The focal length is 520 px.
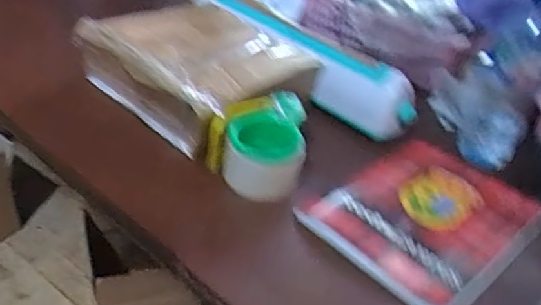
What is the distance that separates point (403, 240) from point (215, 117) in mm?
238

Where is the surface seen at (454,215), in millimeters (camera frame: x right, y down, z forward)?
(201, 69, 570)

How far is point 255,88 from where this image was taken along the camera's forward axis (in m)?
0.620

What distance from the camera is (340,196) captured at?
57.0 cm

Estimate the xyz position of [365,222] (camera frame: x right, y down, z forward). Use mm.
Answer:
(100, 73, 545)

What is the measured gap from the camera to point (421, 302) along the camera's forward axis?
0.468 metres

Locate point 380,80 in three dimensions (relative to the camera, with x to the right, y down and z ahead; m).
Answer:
(0.148, -0.097, 0.697)

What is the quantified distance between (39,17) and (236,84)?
521 mm

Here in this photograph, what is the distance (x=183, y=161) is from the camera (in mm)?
610

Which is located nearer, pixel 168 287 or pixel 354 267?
pixel 354 267

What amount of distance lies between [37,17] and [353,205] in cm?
69.5

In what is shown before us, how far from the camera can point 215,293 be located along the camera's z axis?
1.466 ft

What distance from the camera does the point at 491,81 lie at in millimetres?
683

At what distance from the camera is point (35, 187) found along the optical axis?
166.3 cm

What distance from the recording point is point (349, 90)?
28.27 inches

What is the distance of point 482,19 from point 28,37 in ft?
2.544

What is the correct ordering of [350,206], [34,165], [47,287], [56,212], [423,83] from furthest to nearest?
1. [34,165]
2. [56,212]
3. [47,287]
4. [423,83]
5. [350,206]

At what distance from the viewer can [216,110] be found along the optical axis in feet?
1.885

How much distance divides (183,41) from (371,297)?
0.406m

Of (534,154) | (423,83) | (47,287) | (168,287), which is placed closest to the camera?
(534,154)

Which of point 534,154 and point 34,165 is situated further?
point 34,165

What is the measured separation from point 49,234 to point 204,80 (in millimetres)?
1073
